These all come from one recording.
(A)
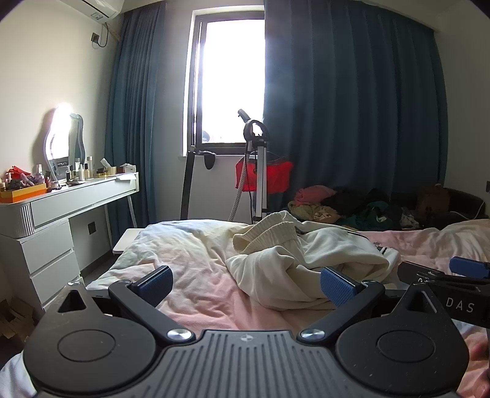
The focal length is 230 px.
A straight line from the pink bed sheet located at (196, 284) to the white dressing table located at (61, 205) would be 1.0 m long.
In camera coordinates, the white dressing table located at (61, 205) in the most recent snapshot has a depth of 0.9 m.
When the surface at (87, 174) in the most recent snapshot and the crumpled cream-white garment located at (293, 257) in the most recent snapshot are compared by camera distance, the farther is the surface at (87, 174) in the most recent snapshot.
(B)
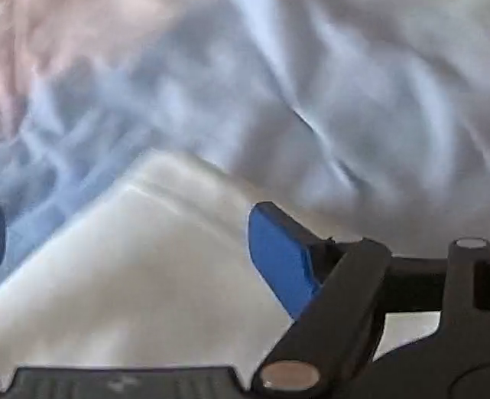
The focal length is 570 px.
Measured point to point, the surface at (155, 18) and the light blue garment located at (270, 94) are 0.1 m apart.
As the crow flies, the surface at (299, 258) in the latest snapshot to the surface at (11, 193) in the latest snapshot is 0.2 m.
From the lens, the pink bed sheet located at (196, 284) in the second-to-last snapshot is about 0.4 m away.
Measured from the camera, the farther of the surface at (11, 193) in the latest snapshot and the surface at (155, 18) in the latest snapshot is the surface at (155, 18) in the latest snapshot.
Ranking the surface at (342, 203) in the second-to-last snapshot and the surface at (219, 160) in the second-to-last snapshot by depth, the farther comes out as the surface at (219, 160) in the second-to-last snapshot.
